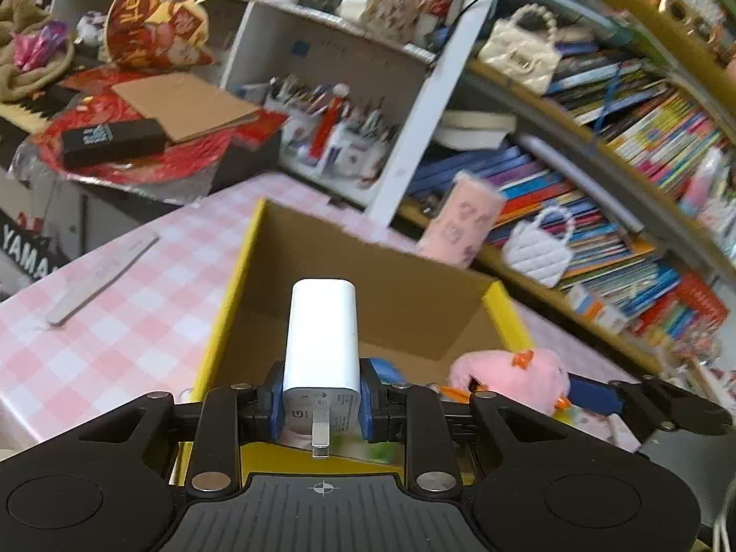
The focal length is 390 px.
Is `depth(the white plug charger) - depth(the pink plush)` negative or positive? negative
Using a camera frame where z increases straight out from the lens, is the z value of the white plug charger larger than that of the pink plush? no
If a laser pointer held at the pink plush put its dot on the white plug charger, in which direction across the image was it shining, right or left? left
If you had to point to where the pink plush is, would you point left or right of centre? right
